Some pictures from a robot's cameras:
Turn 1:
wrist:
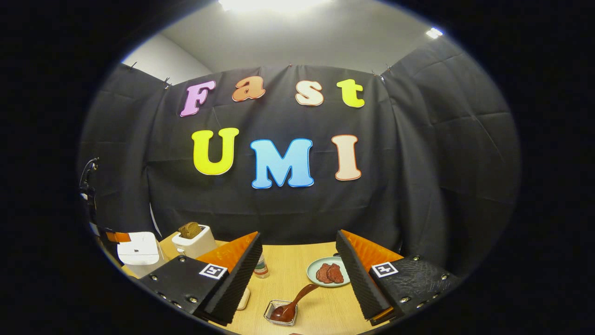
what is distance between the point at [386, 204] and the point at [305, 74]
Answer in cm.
113.5
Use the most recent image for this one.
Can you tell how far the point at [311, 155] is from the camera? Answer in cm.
82.0
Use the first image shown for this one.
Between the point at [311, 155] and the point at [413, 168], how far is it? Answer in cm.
59.1
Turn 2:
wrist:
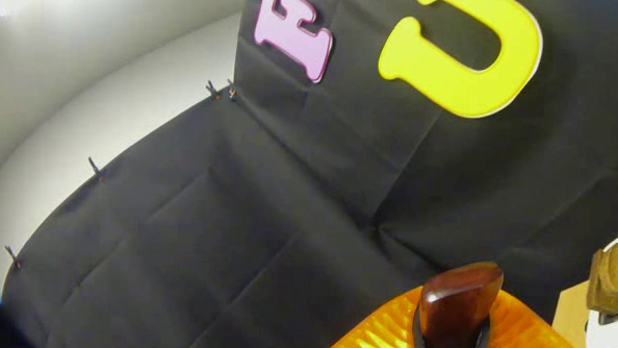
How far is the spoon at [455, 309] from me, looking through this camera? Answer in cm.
9.2
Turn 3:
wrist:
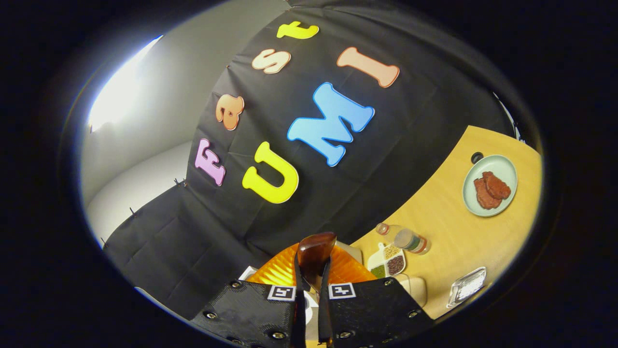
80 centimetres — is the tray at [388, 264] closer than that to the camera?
Yes
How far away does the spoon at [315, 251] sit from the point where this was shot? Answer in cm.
9.5
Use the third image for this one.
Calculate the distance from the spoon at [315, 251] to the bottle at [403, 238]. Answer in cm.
31.3
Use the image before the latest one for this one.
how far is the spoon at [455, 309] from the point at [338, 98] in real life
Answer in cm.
78.1
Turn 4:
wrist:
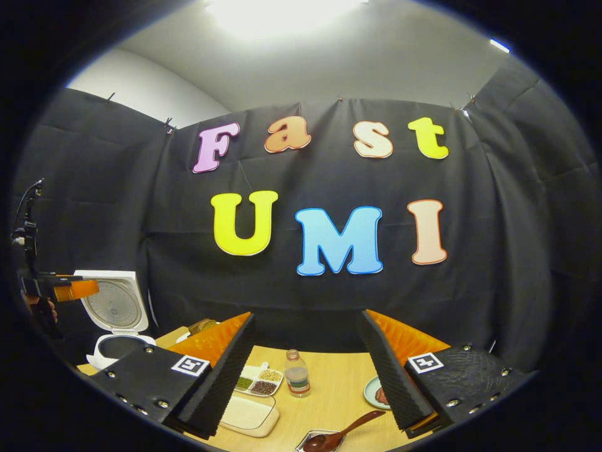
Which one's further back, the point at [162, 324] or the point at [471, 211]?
point at [162, 324]
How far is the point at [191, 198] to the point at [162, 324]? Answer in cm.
83.1
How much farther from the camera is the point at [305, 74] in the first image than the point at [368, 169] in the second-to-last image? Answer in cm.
22.2
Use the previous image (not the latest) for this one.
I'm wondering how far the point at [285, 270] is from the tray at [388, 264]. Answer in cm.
50.8
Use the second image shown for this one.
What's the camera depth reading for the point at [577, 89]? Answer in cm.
40.2
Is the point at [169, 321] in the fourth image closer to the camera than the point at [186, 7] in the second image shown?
Yes
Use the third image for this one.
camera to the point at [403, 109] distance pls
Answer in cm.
50.6
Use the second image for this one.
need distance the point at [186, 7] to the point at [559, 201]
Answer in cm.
251.7
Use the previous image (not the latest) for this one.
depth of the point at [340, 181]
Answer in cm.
70.4
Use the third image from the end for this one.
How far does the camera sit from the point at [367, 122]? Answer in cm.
79.6
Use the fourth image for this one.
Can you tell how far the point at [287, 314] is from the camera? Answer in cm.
75.6
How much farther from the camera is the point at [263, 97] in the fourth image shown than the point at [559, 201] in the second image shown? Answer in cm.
143.5
